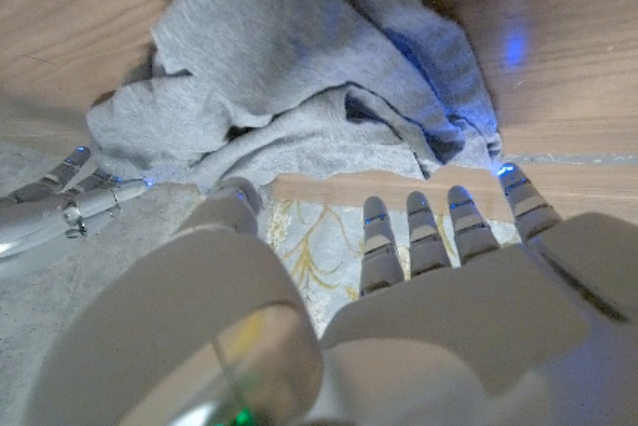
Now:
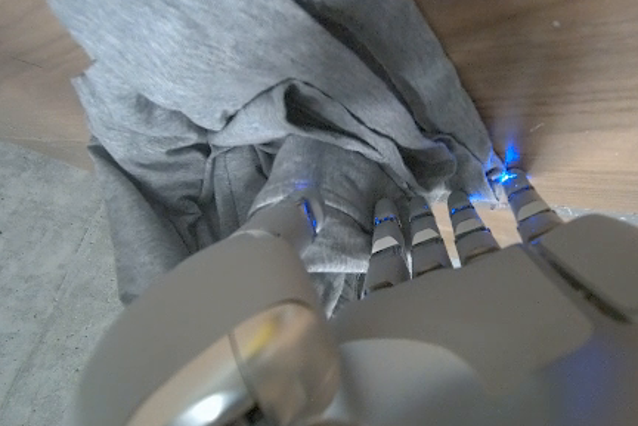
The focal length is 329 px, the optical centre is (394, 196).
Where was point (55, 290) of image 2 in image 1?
[68, 281]
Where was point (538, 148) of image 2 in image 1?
[521, 103]
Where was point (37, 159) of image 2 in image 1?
[31, 155]
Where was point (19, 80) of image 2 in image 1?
[27, 77]
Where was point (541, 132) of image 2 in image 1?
[522, 88]
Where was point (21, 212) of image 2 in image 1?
hidden
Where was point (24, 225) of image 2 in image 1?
hidden
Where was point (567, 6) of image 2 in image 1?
out of view
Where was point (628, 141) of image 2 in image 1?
[595, 90]
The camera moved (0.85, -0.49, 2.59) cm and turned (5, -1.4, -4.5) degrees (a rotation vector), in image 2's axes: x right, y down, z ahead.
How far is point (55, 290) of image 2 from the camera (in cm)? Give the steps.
Match in image 1: (68, 281)
Lens distortion: small, but non-square pixels can throw off triangulation
Depth ≈ 69.1 cm
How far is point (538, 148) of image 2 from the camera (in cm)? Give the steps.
Match in image 1: (521, 103)
Lens distortion: small, but non-square pixels can throw off triangulation
Depth ≈ 16.3 cm
